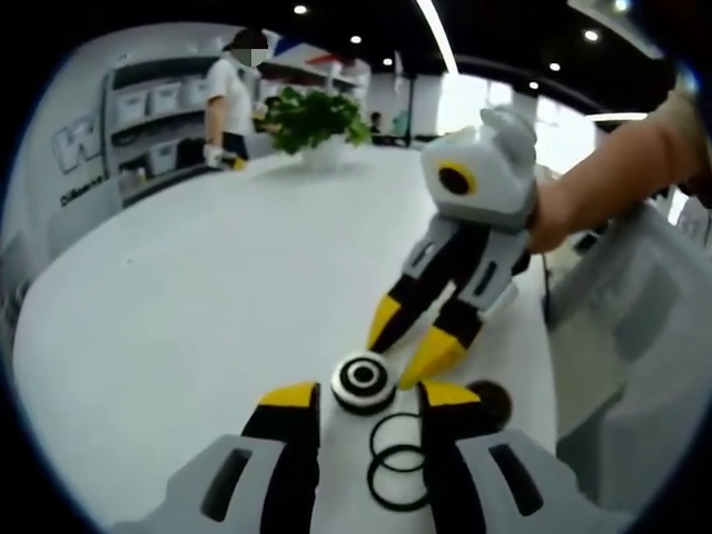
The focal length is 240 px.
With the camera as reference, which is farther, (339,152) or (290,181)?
(339,152)

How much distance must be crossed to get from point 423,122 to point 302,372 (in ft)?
17.182

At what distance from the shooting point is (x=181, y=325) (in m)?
0.180

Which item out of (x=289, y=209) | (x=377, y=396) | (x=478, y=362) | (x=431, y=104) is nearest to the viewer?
(x=377, y=396)

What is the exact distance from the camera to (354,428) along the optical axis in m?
0.128

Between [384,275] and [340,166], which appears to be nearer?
[384,275]

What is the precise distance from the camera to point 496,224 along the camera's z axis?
140mm

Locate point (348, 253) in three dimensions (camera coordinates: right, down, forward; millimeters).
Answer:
(-21, -27, 302)

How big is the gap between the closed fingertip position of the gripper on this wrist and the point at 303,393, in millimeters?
38

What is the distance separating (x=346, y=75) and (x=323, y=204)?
4009 millimetres

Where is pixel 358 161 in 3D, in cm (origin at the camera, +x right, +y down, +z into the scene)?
(-2.6, -47.4, 92.3)

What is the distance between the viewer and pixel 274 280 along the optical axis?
0.811 ft

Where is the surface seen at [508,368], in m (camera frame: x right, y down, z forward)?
(0.124, 0.082, 0.165)

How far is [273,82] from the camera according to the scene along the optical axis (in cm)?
198.0

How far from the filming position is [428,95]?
373.5 centimetres

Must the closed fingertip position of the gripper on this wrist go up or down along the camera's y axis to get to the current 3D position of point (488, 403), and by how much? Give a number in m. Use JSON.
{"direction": "down", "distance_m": 0.025}

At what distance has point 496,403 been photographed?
0.395 ft

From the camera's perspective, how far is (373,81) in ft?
12.251

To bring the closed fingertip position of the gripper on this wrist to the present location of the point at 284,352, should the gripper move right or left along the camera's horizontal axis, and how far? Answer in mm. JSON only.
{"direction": "left", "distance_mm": 68}

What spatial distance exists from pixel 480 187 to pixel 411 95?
2060mm

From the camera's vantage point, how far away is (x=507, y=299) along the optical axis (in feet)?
0.410

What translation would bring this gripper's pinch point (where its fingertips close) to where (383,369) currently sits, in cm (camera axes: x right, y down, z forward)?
(0.9, 0.5, 3.1)

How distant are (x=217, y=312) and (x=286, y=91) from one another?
2.374ft

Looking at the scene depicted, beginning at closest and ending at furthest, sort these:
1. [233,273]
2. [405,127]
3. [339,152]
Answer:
1. [233,273]
2. [339,152]
3. [405,127]

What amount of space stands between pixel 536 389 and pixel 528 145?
0.615ft

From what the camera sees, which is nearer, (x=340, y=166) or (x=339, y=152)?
(x=339, y=152)

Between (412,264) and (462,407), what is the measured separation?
0.393 ft
